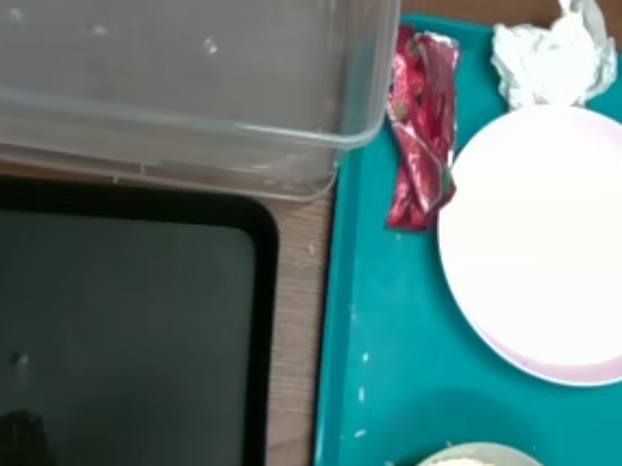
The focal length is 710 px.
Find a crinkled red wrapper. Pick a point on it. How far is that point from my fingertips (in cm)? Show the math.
Where the fingertips would meet: at (386, 450), depth ≈ 9.5 cm
Crinkled red wrapper: at (427, 53), depth ≈ 46.6 cm
Forward = object depth - fingertip depth = 46.6 - 9.5 = 37.1 cm
Right of the fingertips ≈ 2.3 cm
Down from the fingertips ≈ -13.0 cm
Distance = sqrt(forward^2 + right^2 + down^2) = sqrt(37.1^2 + 2.3^2 + (-13.0)^2) = 39.4 cm
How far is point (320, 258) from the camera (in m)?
0.437
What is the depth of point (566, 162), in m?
0.490
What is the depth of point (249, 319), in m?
0.416
